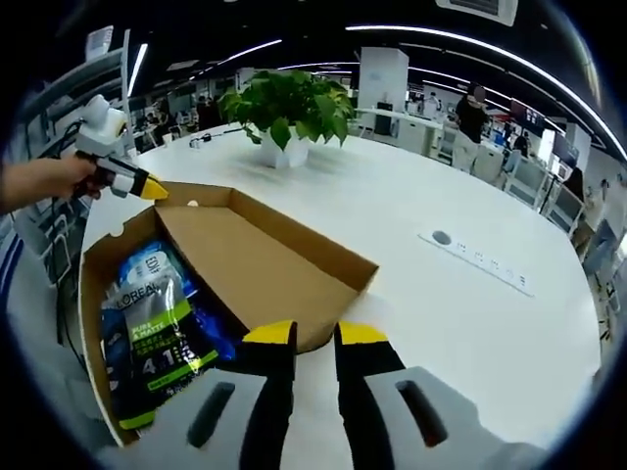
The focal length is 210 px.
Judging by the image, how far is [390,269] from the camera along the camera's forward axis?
28.2 cm

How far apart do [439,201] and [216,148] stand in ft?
2.904

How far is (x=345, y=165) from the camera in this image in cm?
59.8

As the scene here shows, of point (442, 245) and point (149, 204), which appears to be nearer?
point (442, 245)

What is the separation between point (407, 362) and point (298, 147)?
55.2 centimetres

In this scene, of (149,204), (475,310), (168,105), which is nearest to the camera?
(475,310)

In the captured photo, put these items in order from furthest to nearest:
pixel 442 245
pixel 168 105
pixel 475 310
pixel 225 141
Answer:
1. pixel 168 105
2. pixel 225 141
3. pixel 442 245
4. pixel 475 310

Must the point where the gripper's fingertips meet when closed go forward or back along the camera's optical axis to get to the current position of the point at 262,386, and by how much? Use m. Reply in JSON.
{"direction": "back", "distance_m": 0.076}

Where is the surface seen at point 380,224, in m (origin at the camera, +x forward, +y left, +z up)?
(0.367, -0.121, 0.012)

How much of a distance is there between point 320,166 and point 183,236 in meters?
0.457

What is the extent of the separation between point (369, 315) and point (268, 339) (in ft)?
0.568

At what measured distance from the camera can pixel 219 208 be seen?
35.2 cm

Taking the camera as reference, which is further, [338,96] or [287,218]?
[338,96]

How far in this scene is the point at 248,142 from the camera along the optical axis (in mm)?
840

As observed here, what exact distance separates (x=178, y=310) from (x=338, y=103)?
20.72 inches

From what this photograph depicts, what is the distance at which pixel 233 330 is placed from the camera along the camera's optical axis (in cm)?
14.4

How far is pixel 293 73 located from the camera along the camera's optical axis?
36.3 cm

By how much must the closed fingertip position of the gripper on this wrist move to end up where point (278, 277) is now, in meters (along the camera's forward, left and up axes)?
(0.088, 0.050, 0.006)

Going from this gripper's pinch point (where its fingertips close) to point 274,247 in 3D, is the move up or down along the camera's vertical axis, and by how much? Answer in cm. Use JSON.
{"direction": "up", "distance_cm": 3.4}

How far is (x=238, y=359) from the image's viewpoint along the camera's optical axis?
6.6 cm

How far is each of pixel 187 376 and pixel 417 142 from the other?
3132mm

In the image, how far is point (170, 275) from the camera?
189 millimetres

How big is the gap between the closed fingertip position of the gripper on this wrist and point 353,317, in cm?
11.2

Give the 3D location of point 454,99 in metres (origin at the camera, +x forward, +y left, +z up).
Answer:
(4.048, -4.053, 3.849)

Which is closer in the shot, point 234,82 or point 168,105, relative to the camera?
point 168,105

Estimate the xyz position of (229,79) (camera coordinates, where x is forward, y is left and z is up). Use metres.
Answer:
(4.636, 2.587, 4.623)

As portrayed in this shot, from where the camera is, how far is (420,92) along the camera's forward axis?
450.2 cm
